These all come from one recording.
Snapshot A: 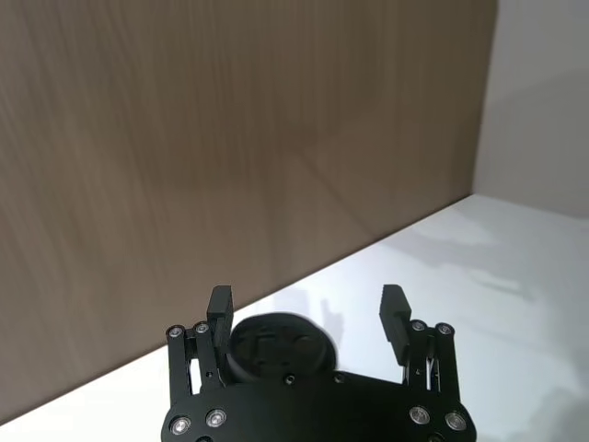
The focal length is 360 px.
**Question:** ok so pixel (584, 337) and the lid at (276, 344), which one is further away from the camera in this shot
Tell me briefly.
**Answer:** pixel (584, 337)

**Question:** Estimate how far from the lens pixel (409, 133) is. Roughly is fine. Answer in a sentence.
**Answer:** Pixel (409, 133) sits about 586 millimeters away.

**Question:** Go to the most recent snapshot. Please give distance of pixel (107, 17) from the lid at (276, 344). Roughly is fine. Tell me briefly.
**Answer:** ~286 millimeters

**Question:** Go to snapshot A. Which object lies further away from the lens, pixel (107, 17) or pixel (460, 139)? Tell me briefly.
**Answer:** Probably pixel (460, 139).

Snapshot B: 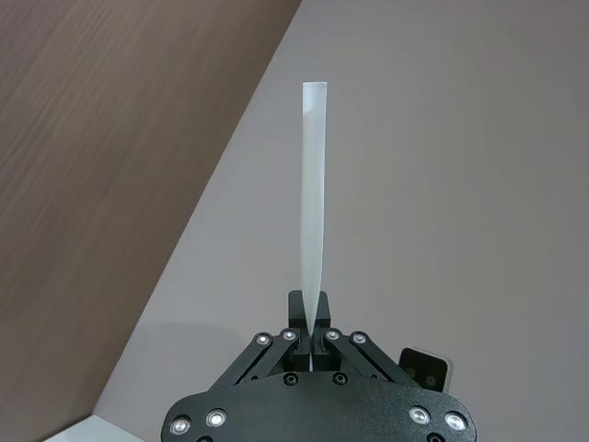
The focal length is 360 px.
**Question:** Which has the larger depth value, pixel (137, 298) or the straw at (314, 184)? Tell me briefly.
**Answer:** Probably pixel (137, 298).

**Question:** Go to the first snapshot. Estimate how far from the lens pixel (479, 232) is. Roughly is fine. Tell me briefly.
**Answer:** Approximately 627 millimeters.

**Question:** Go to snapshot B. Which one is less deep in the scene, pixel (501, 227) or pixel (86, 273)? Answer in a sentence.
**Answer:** The closer one is pixel (86, 273).

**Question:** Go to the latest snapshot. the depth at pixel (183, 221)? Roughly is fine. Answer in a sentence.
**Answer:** The camera is 755 millimeters from pixel (183, 221).

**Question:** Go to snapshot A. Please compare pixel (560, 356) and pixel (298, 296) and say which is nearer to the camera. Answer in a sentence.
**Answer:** I'd say pixel (560, 356).

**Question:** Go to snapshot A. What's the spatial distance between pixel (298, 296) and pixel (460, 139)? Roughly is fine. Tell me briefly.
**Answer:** About 456 millimeters.

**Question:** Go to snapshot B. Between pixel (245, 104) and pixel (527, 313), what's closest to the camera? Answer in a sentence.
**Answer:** I'd say pixel (527, 313).

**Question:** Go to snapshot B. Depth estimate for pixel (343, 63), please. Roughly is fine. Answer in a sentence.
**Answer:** It's 810 millimeters away.

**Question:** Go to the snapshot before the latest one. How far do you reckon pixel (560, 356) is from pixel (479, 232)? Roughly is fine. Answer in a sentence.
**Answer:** That's roughly 289 millimeters.

